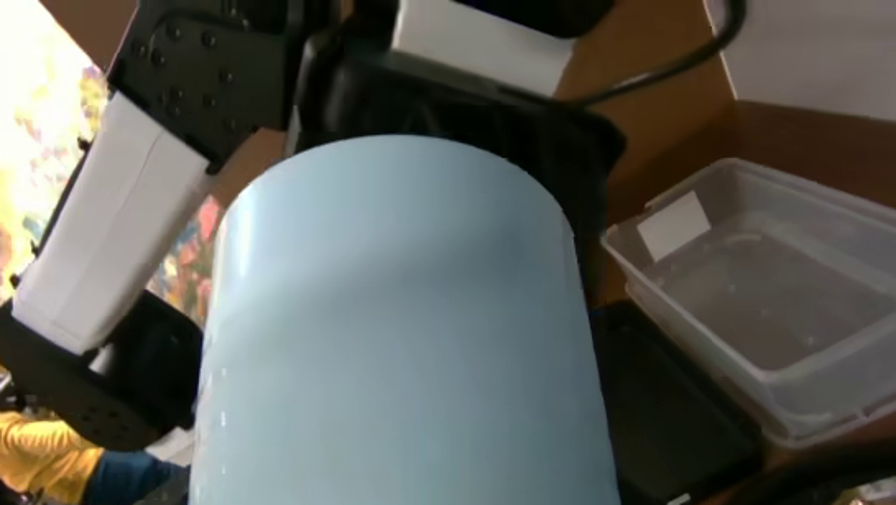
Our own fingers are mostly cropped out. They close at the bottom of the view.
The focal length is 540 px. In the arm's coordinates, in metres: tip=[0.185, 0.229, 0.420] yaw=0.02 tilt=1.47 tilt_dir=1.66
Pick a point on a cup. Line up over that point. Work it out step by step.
Cup: at (397, 362)
Going straight down, the gripper lands at: (390, 489)
Error right in the picture: about 0.021 m
Error up in the picture: about -0.009 m (measured in the arm's xy plane; from this camera angle, the point appears above the landing spot)
Picture right, in the arm's axes = (cos(yaw), sin(yaw)) = (cos(0.02), sin(0.02)) = (1.000, 0.020)
Picture up, in the arm's axes = (-sin(yaw), cos(yaw)) = (-0.020, 1.000)
Move = error right * picture right + error up * picture up = 0.021 * (1.000, 0.020) + (-0.009) * (-0.020, 1.000) = (0.021, -0.009) m
New position = tip + move = (0.185, 0.229) + (0.021, -0.009) = (0.206, 0.220) m
Distance to move = sqrt(0.021^2 + (-0.009)^2) = 0.023 m
Lined up already (within 0.02 m)? 0.023 >= 0.02, so no
